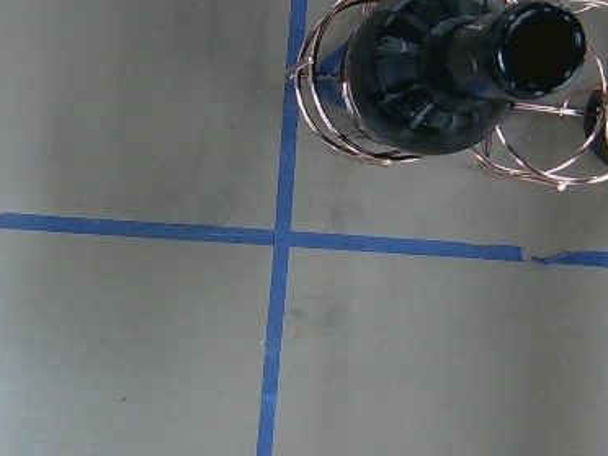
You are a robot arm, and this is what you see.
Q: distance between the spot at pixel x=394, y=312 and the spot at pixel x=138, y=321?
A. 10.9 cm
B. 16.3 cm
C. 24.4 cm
B.
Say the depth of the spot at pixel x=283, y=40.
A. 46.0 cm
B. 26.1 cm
A.
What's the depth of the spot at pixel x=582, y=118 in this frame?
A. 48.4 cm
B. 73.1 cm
A.
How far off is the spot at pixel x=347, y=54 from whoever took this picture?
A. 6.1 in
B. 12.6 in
B.
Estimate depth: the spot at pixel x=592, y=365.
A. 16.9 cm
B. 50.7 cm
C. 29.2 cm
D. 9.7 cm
B.
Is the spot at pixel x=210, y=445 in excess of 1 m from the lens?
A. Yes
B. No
B.
